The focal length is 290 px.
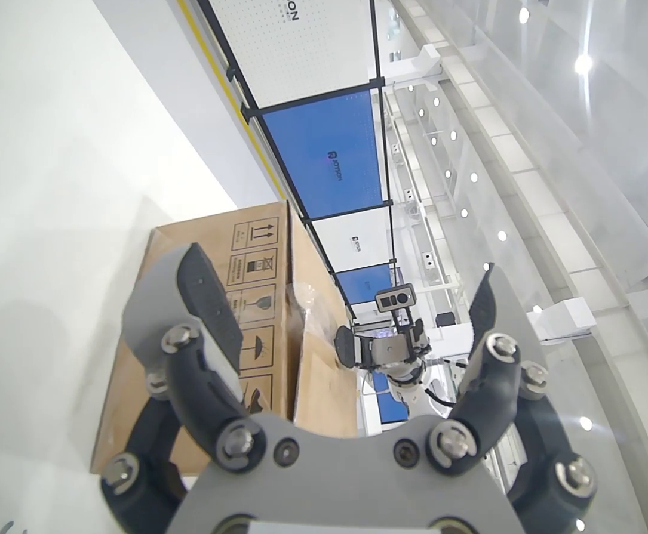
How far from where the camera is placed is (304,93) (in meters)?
2.255

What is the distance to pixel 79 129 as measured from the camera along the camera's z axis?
0.859 ft

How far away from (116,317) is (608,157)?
216.09 inches

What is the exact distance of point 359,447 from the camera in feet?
0.204

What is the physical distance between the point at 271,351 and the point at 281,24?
7.772 ft

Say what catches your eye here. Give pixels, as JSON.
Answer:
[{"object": "box", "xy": [325, 382]}]

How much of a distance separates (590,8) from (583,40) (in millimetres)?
406

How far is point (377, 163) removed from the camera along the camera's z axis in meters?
2.872

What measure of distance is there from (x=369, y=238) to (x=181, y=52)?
2.961 meters

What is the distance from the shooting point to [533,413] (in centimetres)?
7.0

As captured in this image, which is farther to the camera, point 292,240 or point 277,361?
point 292,240

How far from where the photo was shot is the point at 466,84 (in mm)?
5565

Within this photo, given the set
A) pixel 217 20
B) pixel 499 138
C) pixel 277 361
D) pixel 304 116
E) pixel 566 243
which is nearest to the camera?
pixel 277 361

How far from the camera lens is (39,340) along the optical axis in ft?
0.696

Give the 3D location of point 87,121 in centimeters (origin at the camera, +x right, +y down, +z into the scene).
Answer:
(-22.8, -13.9, 27.0)

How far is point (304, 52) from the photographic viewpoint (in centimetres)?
198.6

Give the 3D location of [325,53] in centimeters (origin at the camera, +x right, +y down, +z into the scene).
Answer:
(0.4, -157.4, 199.4)

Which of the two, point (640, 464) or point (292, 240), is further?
point (640, 464)
